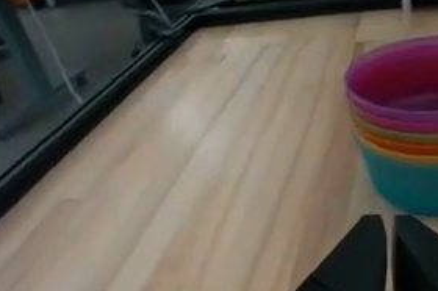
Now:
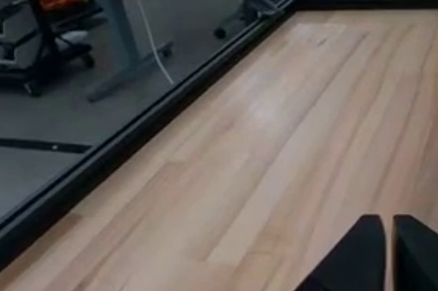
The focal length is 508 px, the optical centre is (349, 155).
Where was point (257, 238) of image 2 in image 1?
[155, 269]
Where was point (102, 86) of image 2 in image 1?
[12, 123]
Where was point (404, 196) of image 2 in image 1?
[304, 210]
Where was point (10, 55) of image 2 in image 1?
out of view
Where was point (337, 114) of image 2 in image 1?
[238, 131]
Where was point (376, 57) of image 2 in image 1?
[277, 68]
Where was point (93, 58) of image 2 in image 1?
out of view
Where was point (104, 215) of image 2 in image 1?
out of view
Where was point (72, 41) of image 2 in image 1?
out of view
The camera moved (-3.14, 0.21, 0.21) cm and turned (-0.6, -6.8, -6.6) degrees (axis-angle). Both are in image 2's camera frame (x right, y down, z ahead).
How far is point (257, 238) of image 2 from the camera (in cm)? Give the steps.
Same point in image 1: (155, 269)
Lens distortion: small
Without the rotation = (155, 269) rotated by (0.6, 6.8, 6.6) degrees = (211, 240)
Shift in x = 211 - 257 = -46 px
Pixels from centre = 211 - 349 = -138 px
Depth = (focal length × move right - pixels from centre × move ahead) / shift = (508 × (-3.14) - (-138) × 0.21) / (-46) = (-1595.12 - (-28.98)) / (-46) = -1566.14 / (-46) = 34.0 cm
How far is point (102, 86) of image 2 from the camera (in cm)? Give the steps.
Same point in image 1: (12, 123)
Lens distortion: small
Without the rotation = (12, 123) rotated by (0.6, 6.8, 6.6) degrees = (98, 87)
Shift in x = 98 - 102 = -4 px, too small to triangulate
Depth by eye ≈ 307.0 cm
